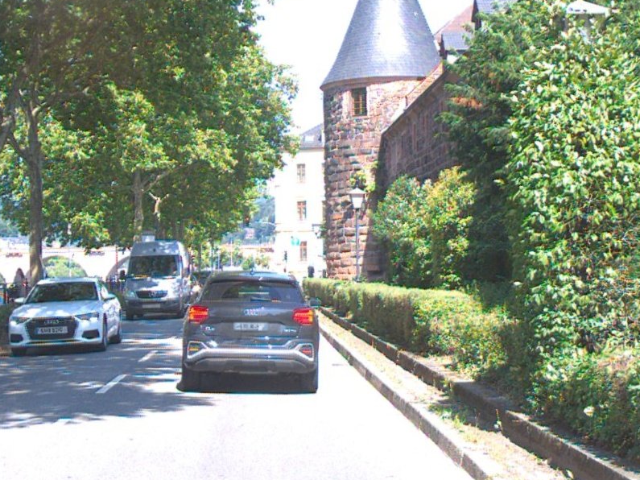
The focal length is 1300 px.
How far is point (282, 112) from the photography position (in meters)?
76.3

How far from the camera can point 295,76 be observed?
257ft

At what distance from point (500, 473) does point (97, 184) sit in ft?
220

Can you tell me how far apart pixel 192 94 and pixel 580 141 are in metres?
41.3

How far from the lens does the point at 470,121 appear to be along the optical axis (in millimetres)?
25103

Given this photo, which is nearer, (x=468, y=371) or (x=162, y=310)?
(x=468, y=371)

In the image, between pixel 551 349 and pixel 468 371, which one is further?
pixel 468 371

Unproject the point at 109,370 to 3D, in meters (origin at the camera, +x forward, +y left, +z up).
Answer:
(20.15, 3.28, -1.95)

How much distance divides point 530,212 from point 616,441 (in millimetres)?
2500

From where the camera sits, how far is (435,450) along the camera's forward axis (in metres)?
11.1

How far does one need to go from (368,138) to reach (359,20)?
7004mm

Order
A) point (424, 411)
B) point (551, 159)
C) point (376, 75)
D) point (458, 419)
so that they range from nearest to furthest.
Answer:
point (551, 159)
point (458, 419)
point (424, 411)
point (376, 75)

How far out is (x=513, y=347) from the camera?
1319 centimetres

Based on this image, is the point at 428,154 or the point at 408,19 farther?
the point at 408,19

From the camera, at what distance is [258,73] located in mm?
76130

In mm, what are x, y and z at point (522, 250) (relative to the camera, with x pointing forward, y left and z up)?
(10966, -1709, -87)

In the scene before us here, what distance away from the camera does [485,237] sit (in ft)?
134

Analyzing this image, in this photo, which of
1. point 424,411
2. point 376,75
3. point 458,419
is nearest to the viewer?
point 458,419

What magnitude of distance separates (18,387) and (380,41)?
5919 centimetres

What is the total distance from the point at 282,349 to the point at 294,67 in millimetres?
63028

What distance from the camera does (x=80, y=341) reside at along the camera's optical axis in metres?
25.7

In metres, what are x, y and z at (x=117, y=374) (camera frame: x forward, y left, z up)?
(19.32, 3.03, -1.92)

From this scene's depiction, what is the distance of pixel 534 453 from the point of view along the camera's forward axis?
9961mm
